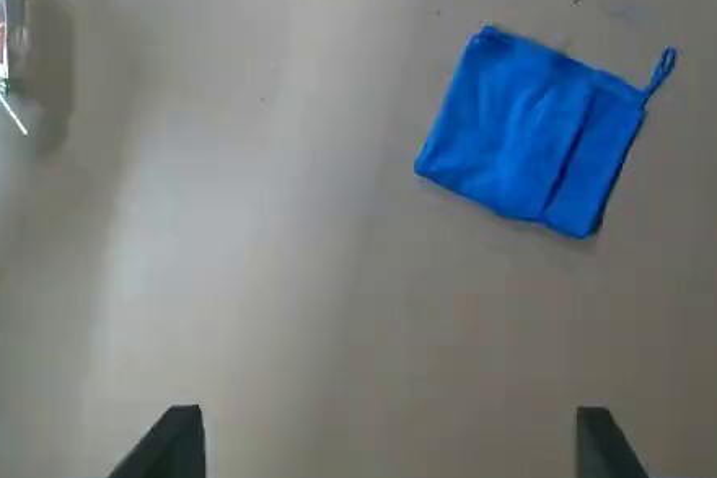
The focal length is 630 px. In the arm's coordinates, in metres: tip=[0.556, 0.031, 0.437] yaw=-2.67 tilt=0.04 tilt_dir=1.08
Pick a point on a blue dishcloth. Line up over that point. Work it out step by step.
Blue dishcloth: at (530, 139)
Where the gripper would land: (437, 186)
Gap right in the picture ≈ 0.084 m
Gap up in the picture ≈ 0.042 m
Picture right, in the arm's axes = (cos(yaw), sin(yaw)) = (cos(-2.67), sin(-2.67)) = (-0.891, -0.454)
Picture up, in the arm's axes = (-sin(yaw), cos(yaw)) = (0.454, -0.891)
Move = gap right × picture right + gap up × picture up = 0.084 × (-0.891, -0.454) + 0.042 × (0.454, -0.891) = (-0.056, -0.076) m
Target = tip + move = (0.556, 0.031) + (-0.056, -0.076) = (0.500, -0.045) m
Length of the move = √((-0.056)² + (-0.076)²) = 0.094 m
Lined up before the move (within 0.02 m)? 0.094 ≥ 0.02, so no
